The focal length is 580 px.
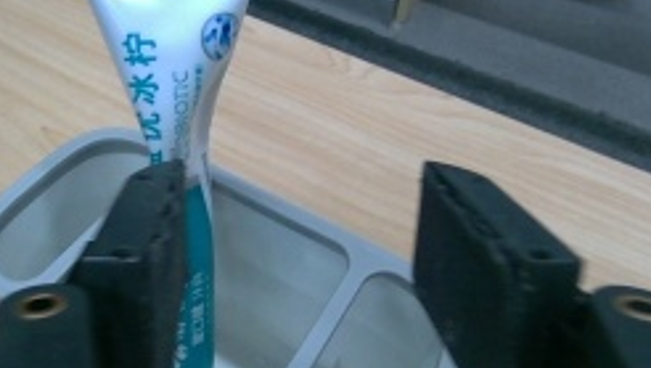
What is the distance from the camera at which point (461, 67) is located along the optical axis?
4.696ft

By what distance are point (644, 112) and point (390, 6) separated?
632 mm

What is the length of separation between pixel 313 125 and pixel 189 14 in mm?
244

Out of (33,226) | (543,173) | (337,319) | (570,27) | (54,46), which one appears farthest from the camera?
(570,27)

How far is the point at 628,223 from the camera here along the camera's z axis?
355mm

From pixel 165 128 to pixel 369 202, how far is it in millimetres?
212

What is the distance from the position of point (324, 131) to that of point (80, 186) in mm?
196

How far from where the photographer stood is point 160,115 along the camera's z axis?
14.3 cm

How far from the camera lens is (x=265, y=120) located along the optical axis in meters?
0.38

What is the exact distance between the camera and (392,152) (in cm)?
37.3

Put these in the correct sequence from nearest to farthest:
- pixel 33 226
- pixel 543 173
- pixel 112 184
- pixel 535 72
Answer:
1. pixel 33 226
2. pixel 112 184
3. pixel 543 173
4. pixel 535 72

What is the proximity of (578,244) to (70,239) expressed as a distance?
0.27 m

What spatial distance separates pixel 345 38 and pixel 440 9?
298 mm

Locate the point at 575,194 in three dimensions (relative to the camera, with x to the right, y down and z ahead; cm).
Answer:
(14.8, 0.6, 36.6)

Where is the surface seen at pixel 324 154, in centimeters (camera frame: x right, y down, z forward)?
(-0.2, -1.8, 36.5)

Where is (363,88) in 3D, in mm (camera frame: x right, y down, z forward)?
(26, -67, 410)

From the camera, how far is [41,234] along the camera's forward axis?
0.20 metres

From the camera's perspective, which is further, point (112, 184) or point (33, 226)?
point (112, 184)

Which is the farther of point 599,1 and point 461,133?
point 599,1

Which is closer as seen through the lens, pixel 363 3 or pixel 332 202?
pixel 332 202

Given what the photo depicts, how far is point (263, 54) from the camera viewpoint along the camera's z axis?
0.42 meters

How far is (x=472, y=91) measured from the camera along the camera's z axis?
137.8 cm

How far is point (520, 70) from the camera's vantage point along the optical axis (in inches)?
56.87
